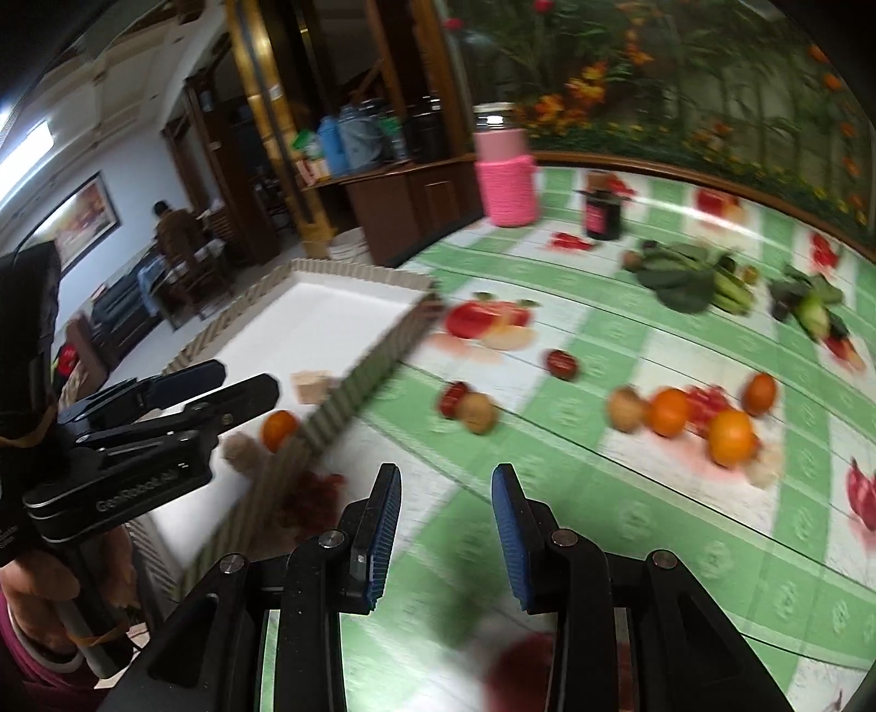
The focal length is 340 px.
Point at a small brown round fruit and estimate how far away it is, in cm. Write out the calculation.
Location: (479, 414)
Opposite edges: (463, 396), (491, 428)
Size in pixels = sqrt((491 - 463)^2 + (428 - 396)^2) = 43 px
Actual size: about 2.7 cm
Depth = focal length * actual size / size in pixels = 340 * 2.7 / 43 = 21.3 cm
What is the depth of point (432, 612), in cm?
14.1
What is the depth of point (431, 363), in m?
0.27
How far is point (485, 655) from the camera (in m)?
0.12
